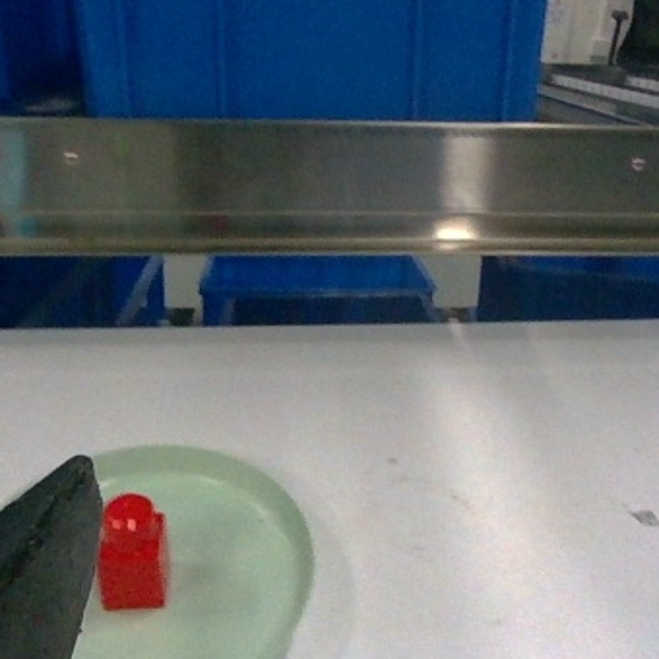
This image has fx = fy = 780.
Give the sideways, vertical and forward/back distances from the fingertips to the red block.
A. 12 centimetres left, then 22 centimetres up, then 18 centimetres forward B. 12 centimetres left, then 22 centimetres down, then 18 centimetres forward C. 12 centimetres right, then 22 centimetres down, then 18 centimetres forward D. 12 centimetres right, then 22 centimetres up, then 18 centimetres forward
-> B. 12 centimetres left, then 22 centimetres down, then 18 centimetres forward
